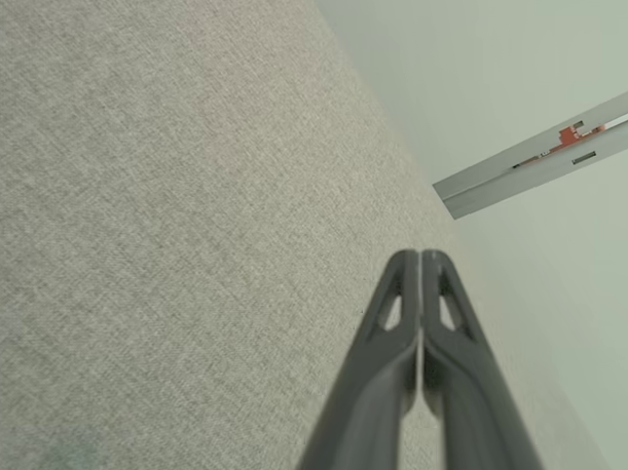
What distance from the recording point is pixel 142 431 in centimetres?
17.0

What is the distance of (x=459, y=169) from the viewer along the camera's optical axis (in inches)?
29.98

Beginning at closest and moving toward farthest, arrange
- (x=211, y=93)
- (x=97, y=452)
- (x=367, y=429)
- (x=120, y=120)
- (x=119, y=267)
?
(x=367, y=429) < (x=97, y=452) < (x=119, y=267) < (x=120, y=120) < (x=211, y=93)

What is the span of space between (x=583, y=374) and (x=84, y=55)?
38.24 inches

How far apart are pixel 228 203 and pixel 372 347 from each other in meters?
0.166

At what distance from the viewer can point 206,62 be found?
26.1 cm

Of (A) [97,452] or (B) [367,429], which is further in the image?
(A) [97,452]

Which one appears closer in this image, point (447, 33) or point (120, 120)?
point (120, 120)

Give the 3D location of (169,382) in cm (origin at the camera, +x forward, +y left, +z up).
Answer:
(18.2, 4.9, -5.1)

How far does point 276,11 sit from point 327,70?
0.170 ft

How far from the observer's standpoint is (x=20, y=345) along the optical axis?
0.510 feet

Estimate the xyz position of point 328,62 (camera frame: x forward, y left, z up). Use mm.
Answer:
(376, -11, 130)

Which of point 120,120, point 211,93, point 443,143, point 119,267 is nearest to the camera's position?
point 119,267

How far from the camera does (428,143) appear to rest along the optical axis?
753 millimetres

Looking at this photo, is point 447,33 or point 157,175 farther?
point 447,33

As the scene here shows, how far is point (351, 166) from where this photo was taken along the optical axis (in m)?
0.333

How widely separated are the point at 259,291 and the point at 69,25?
0.128 m

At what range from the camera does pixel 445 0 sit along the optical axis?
645mm

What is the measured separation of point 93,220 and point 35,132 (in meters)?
0.034

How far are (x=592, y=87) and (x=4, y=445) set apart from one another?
2.383ft

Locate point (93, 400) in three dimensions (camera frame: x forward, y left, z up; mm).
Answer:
(164, 66, -51)

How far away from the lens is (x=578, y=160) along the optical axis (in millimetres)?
693

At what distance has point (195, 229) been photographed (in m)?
0.215
